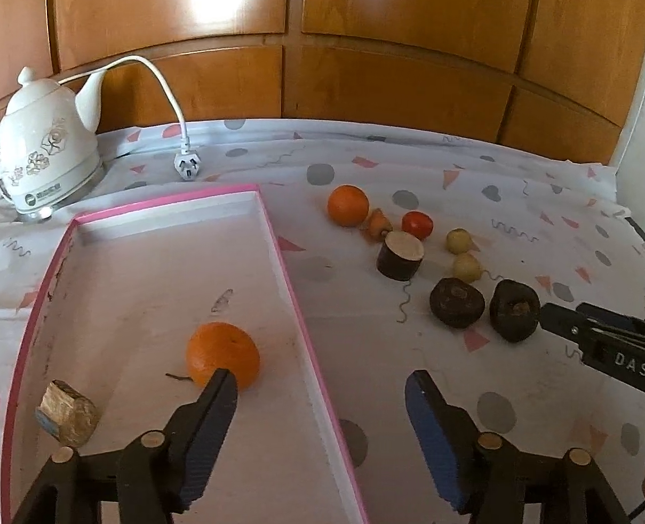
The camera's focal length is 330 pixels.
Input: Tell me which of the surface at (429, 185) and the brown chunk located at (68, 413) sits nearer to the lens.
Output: The brown chunk located at (68, 413)
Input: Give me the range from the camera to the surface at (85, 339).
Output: 7.2 inches
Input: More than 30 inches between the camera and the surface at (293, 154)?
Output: No
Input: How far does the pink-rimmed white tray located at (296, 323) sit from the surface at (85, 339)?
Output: 6.1 inches
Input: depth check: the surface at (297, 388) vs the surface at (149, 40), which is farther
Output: The surface at (149, 40)
